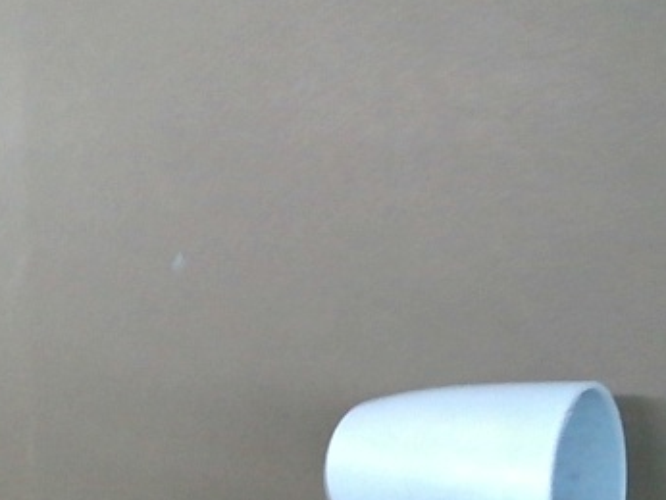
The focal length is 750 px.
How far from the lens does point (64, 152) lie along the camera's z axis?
0.483 metres

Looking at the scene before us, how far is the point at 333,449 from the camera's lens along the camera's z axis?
304 mm

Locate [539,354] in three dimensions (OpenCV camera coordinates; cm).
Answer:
(8.8, 4.5, 30.8)

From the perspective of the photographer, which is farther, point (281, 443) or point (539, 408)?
point (281, 443)

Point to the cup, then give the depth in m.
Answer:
[470,479], 0.247 m

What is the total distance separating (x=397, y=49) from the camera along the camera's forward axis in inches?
13.80

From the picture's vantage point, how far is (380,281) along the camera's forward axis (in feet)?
1.162

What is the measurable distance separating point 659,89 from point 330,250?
0.167 metres

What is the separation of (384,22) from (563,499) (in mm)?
226

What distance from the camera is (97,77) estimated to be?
1.531ft

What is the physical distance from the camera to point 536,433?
0.789 feet

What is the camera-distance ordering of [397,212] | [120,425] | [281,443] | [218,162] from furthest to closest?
[120,425] → [218,162] → [281,443] → [397,212]

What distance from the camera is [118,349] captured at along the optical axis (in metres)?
0.456

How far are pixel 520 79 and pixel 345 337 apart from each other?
0.145 meters

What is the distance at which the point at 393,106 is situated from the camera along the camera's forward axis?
0.351 m

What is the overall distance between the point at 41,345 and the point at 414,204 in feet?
0.937

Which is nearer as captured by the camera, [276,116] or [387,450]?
[387,450]

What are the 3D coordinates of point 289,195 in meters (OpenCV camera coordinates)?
(-0.021, -0.027, 0.385)
